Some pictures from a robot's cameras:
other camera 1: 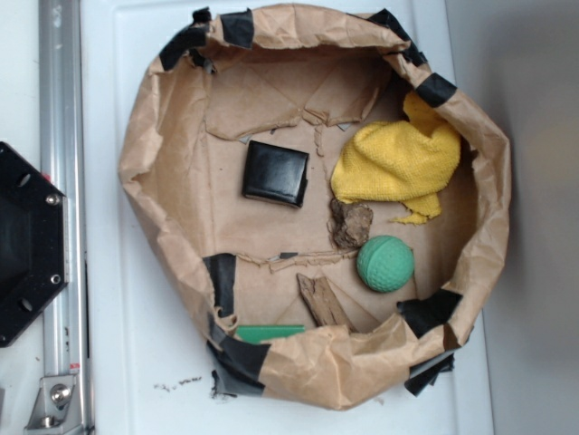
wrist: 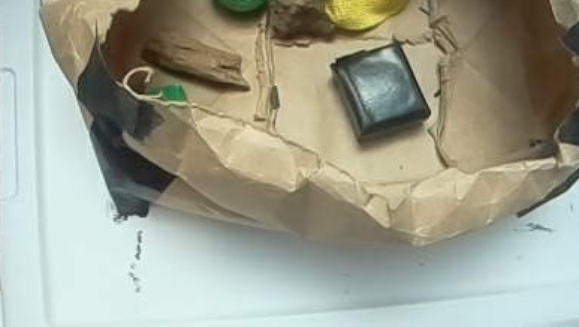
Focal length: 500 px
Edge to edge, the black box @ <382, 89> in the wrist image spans 4 cm.
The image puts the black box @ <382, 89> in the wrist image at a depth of 27 cm.
